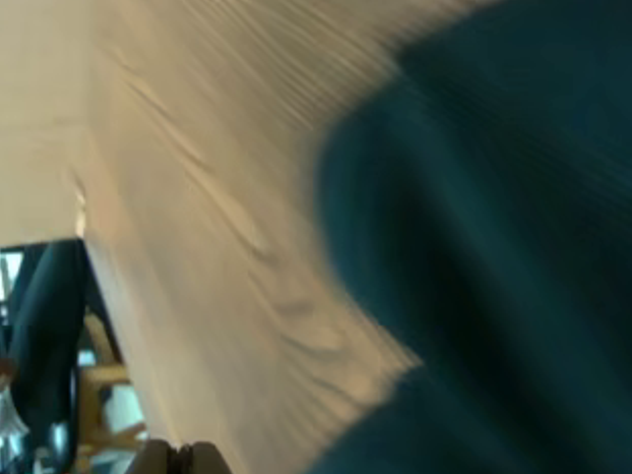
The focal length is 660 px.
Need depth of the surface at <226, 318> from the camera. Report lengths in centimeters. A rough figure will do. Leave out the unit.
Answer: 33
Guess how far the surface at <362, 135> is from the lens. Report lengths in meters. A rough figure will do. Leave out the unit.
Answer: 0.22
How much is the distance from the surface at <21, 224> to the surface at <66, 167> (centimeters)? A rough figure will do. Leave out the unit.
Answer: 9
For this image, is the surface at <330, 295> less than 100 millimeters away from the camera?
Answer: no
